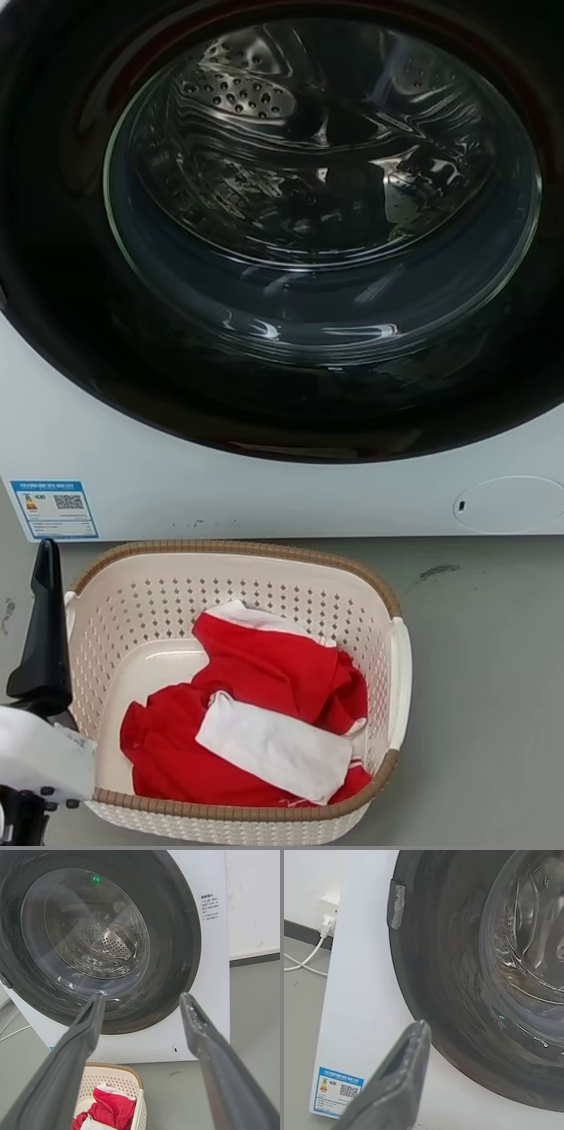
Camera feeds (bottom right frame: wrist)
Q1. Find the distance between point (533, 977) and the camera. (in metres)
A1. Looking through the camera, point (533, 977) is about 0.471 meters away.

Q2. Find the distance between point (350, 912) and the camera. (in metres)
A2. Looking through the camera, point (350, 912) is about 0.441 meters away.

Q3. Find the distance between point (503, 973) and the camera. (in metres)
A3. Looking through the camera, point (503, 973) is about 0.458 meters away.

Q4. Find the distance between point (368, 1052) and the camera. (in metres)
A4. Looking through the camera, point (368, 1052) is about 0.554 meters away.

